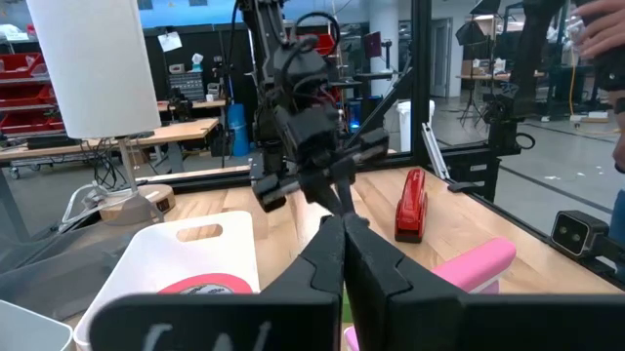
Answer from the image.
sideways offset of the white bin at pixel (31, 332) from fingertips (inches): left: 9.8
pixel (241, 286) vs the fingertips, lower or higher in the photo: lower
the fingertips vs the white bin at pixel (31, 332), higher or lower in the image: higher
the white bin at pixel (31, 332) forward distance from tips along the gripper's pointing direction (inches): 4.2
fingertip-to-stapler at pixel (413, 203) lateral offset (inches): right: 5.5
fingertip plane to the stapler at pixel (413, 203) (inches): 13.5
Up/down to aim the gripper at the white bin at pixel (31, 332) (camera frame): down
